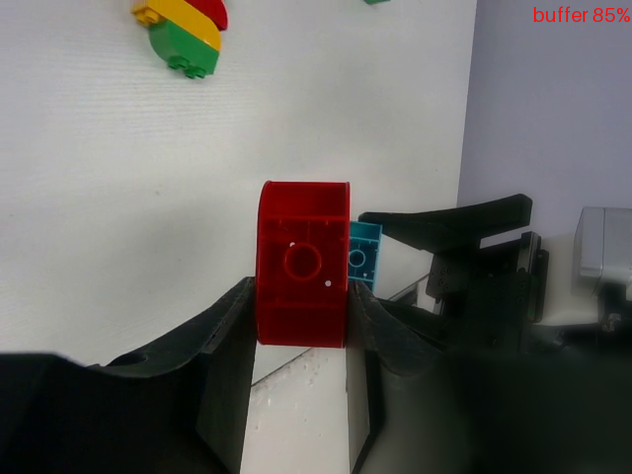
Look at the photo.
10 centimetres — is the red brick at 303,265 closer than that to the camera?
no
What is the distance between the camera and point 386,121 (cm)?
It's about 54.4 centimetres away.
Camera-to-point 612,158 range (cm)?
Its depth is about 61.6 centimetres.
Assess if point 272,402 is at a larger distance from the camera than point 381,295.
no
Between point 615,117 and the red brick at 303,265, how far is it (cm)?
The distance is about 69.7 centimetres.
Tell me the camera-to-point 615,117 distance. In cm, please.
Point 615,117 sits about 60.0 centimetres away.
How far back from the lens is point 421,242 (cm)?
I'd estimate 31.5 centimetres.
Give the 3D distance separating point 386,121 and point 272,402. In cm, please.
I get 41.9 centimetres.
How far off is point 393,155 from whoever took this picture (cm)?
The camera is 57.7 centimetres from point 393,155.
